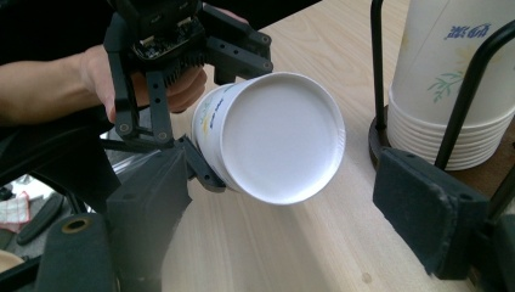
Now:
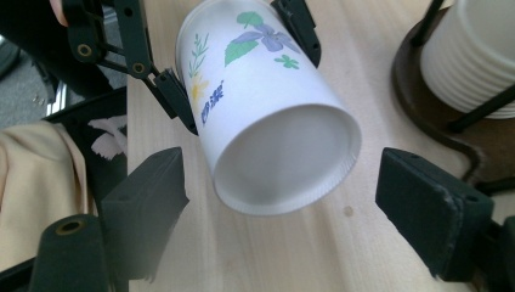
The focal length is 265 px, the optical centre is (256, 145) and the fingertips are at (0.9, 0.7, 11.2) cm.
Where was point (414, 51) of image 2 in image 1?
[381, 133]
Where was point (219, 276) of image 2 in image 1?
out of view
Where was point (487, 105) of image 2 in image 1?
[439, 155]
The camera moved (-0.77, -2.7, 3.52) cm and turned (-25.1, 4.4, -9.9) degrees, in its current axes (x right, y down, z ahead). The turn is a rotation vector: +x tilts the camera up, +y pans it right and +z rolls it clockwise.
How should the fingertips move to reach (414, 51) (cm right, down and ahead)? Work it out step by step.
Match in image 1: (381, 133)
Lens distortion: small
Without the rotation = (381, 133) rotated by (25.1, -4.4, 9.9) degrees = (379, 32)
Shift in x = 379 - 414 = -35 px
Pixels from centre = 379 - 256 = 123 px
Depth = (focal length * move right - pixels from centre * move ahead) / shift = (265 * (-0.77) - 123 * 3.52) / (-35) = (-204.05 - 432.96) / (-35) = -637.01 / (-35) = 18.2 cm
Right of the camera ≈ 11.0 cm
Down from the camera ≈ -6.5 cm
From the fingertips = (right, down, depth) - fingertips = (11.0, -6.5, 18.2) - (0.9, 0.7, 11.2) = (10.1, -7.2, 7.0) cm
Between the fingers? no
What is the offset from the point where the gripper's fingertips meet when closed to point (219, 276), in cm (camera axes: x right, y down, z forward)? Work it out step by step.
Match in image 1: out of view, so can't triangulate
Depth ≈ 16.7 cm
Right of the camera = (x - centre x) * depth / focal length = (219 - 256) * 16.7 / 265 = -2.3 cm
Down from the camera = (y - centre y) * depth / focal length = (276 - 145) * 16.7 / 265 = 8.3 cm
From the fingertips = (right, down, depth) - fingertips = (-2.3, 8.3, 16.7) - (0.9, 0.7, 11.2) = (-3.2, 7.6, 5.5) cm
Between the fingers? no
